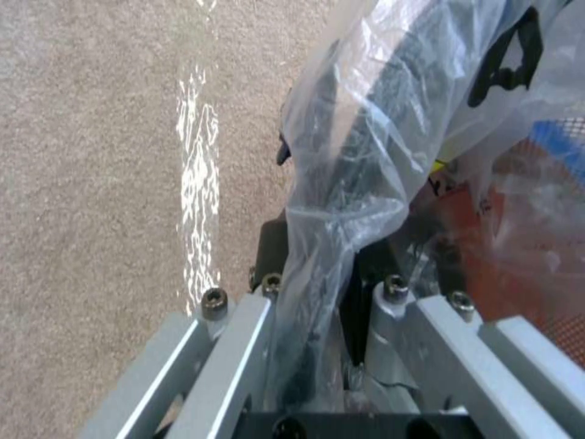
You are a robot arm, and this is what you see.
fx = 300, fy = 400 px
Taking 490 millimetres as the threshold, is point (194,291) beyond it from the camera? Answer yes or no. No.
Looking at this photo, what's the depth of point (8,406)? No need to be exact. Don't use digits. Two hundred fifty-eight millimetres.
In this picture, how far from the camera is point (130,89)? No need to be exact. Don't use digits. Two hundred seventy-six millimetres.
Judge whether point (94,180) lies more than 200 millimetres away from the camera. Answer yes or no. Yes.
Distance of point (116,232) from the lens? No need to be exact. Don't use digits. Two hundred sixty-nine millimetres.
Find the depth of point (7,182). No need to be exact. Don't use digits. Two hundred seventy-six millimetres.
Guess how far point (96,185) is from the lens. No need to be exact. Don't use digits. Two hundred sixty-six millimetres.
